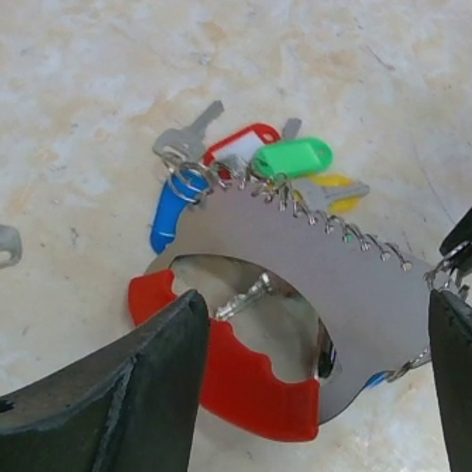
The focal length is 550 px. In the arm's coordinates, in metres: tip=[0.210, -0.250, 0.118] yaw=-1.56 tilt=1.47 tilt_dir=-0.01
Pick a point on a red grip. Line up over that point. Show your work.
Red grip: at (241, 388)
Spot straight below the gripper: (261, 414)
Gap right in the picture ≈ -0.014 m
Gap up in the picture ≈ -0.007 m (as if seen from straight overhead; perspective puts the point's pixel above the landing spot)
Picture right, in the arm's axes = (cos(yaw), sin(yaw)) = (cos(-1.56), sin(-1.56)) = (0.011, -1.000)
Picture up, in the arm's axes = (-sin(yaw), cos(yaw)) = (1.000, 0.011)
Move = gap right × picture right + gap up × picture up = -0.014 × (0.011, -1.000) + (-0.007) × (1.000, 0.011) = (-0.007, 0.014) m
Goal = tip + move = (0.210, -0.250) + (-0.007, 0.014) = (0.203, -0.236) m
Distance to move = √((-0.007)² + 0.014²) = 0.016 m
Lined up before the move (within 0.02 m)? 0.016 < 0.02, so yes
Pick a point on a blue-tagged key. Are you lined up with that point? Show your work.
Blue-tagged key: at (169, 209)
Spot straight below the gripper: (261, 414)
Gap right in the picture ≈ -0.052 m
Gap up in the picture ≈ 0.090 m
Picture right, in the arm's axes = (cos(yaw), sin(yaw)) = (cos(-1.56), sin(-1.56)) = (0.011, -1.000)
Picture up, in the arm's axes = (-sin(yaw), cos(yaw)) = (1.000, 0.011)
Move = gap right × picture right + gap up × picture up = -0.052 × (0.011, -1.000) + 0.090 × (1.000, 0.011) = (0.089, 0.053) m
Goal = tip + move = (0.210, -0.250) + (0.089, 0.053) = (0.299, -0.197) m
Distance to move = √(0.089² + 0.053²) = 0.104 m
Lined up (within 0.02 m)? 0.104 ≥ 0.02, so no
